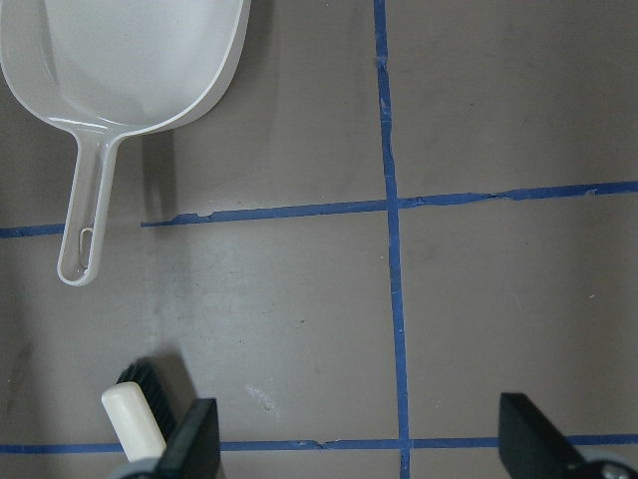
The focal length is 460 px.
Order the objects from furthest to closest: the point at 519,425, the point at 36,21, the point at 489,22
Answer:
the point at 36,21
the point at 489,22
the point at 519,425

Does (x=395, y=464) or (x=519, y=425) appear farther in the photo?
(x=395, y=464)

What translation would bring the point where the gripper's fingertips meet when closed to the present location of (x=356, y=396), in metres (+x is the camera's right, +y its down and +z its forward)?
(0.020, 0.100, 0.300)

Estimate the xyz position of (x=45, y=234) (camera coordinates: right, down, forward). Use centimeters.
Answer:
(-28.9, -0.2, 47.5)

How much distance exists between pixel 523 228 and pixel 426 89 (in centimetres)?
15.6

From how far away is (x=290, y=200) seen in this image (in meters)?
0.443

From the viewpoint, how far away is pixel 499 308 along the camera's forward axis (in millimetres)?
435

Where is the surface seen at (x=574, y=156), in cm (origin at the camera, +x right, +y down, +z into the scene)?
(22.4, -7.2, 41.3)

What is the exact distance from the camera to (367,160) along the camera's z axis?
0.431 metres

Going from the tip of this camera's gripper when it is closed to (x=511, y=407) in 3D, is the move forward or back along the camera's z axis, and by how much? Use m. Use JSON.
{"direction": "back", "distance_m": 0.023}

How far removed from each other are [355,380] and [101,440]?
0.285 metres

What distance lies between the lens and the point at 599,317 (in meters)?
0.427

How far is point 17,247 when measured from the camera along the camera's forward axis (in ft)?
1.578

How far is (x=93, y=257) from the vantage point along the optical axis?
37.9cm

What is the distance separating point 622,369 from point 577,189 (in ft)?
0.578

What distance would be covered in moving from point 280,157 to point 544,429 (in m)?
0.357

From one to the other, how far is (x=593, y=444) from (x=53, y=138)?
612 mm

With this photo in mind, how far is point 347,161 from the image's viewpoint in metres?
0.433

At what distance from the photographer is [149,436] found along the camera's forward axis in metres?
0.430

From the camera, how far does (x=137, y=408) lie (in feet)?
1.406

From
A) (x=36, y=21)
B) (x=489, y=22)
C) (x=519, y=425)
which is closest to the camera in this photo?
(x=519, y=425)

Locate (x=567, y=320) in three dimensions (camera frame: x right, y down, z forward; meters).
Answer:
(0.227, 0.079, 0.430)

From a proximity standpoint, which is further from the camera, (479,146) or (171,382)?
(171,382)

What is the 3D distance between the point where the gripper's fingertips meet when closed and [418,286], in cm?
29.2

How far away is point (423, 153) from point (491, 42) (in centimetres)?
11.3

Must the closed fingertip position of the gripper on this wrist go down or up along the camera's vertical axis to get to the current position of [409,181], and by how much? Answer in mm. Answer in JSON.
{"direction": "up", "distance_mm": 112}
